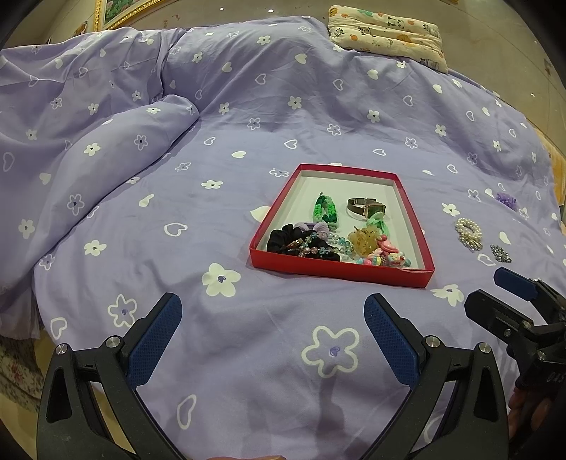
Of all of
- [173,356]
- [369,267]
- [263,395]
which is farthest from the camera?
[369,267]

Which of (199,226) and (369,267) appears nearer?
(369,267)

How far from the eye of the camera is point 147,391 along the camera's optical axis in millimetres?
129

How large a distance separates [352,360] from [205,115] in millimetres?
785

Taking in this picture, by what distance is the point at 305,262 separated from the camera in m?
0.226

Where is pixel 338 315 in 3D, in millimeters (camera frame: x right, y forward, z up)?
(45, 162, -68)

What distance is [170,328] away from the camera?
0.086m

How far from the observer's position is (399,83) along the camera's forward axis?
513 mm

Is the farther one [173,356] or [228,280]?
[228,280]

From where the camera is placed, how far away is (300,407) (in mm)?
117

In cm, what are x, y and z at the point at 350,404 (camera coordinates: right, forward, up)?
(5.0, 11.4, -12.4)

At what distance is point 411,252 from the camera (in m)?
0.254

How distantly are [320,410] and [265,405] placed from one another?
4.0 centimetres

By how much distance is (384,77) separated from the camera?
51.6cm

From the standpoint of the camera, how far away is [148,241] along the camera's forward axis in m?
0.274

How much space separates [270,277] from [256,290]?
0.026 m

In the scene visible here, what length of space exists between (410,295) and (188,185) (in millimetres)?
428

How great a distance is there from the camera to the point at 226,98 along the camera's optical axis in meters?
0.612

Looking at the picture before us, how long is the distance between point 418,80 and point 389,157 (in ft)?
1.164

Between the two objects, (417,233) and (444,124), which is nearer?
(417,233)

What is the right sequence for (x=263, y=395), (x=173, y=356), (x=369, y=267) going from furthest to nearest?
(x=369, y=267), (x=173, y=356), (x=263, y=395)

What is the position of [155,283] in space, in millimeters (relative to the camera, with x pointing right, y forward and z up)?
(-149, 220, -62)

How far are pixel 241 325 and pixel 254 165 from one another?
390 millimetres
